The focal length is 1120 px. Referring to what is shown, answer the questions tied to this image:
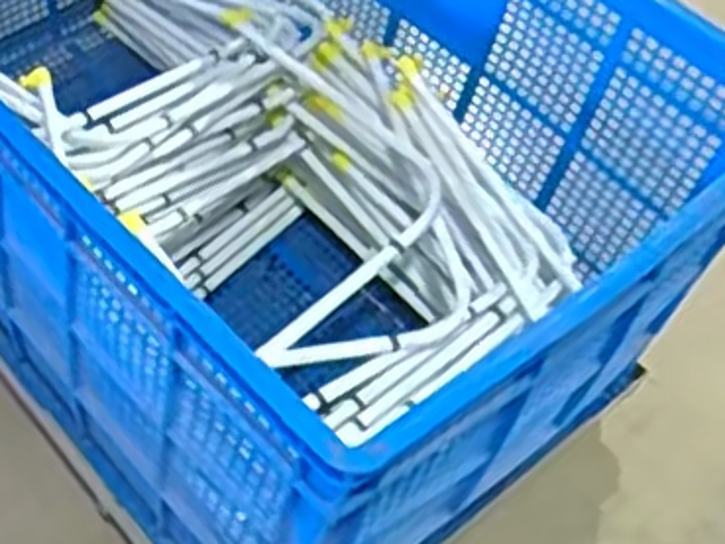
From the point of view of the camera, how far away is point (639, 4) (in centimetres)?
132.2

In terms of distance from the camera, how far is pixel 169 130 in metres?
1.44

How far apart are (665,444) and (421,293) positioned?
17.71 inches

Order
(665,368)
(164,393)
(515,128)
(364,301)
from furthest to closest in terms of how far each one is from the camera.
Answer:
(665,368)
(364,301)
(515,128)
(164,393)

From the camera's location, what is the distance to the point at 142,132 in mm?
1418

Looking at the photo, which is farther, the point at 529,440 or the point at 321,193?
the point at 321,193

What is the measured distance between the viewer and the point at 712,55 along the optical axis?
1.28m

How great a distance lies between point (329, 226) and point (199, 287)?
22.8 centimetres

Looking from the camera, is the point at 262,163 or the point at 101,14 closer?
the point at 262,163

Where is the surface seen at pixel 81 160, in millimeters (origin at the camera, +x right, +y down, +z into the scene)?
(-352, -140, 1384)

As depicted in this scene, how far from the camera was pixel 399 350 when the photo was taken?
1.32m

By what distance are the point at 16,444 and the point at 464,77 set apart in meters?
0.79

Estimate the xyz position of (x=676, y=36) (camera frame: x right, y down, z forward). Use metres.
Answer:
(0.332, -0.259, 1.311)

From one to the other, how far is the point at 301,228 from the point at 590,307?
73.3 centimetres

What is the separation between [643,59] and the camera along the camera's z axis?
137.2 centimetres

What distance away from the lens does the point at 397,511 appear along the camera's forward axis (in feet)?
3.73

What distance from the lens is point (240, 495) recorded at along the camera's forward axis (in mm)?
1122

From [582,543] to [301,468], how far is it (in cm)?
74.6

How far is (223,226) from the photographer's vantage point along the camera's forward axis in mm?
1679

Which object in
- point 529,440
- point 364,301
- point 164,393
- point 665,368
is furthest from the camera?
point 665,368

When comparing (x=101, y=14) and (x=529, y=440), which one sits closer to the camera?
(x=529, y=440)

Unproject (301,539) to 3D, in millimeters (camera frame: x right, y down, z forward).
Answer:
(-58, 241, 1053)

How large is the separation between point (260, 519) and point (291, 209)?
2.270 feet
